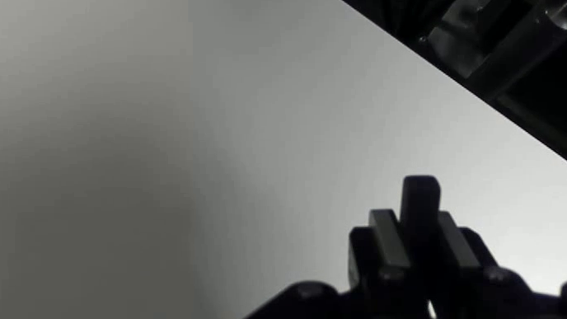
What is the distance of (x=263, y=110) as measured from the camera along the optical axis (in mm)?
336

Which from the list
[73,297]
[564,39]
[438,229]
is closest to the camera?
[438,229]

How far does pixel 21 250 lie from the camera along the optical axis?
0.315 m

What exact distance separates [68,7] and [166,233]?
0.150m

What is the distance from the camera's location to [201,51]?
34.4cm

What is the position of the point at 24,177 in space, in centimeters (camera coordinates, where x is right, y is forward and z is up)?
(-14.6, 32.4, -1.1)

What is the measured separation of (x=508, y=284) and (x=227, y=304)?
8.42 inches

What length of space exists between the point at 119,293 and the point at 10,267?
2.42 inches

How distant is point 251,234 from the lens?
319mm

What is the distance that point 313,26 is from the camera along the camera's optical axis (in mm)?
349

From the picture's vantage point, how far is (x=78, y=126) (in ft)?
1.088

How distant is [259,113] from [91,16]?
0.117 meters

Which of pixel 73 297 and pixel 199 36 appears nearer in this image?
pixel 73 297

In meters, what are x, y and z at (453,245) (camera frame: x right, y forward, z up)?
(0.043, 0.139, -0.022)

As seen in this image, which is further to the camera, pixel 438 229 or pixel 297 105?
pixel 297 105

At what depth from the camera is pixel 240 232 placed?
0.320 meters

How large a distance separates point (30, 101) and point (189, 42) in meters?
0.098

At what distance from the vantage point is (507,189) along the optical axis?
1.077 feet

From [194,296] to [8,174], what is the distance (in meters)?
0.126

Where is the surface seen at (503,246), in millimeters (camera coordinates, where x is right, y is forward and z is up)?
(128, 321, -51)

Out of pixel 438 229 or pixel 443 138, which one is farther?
pixel 443 138

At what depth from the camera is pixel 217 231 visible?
320 mm

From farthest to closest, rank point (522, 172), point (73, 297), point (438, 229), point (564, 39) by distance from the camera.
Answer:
point (564, 39) → point (522, 172) → point (73, 297) → point (438, 229)
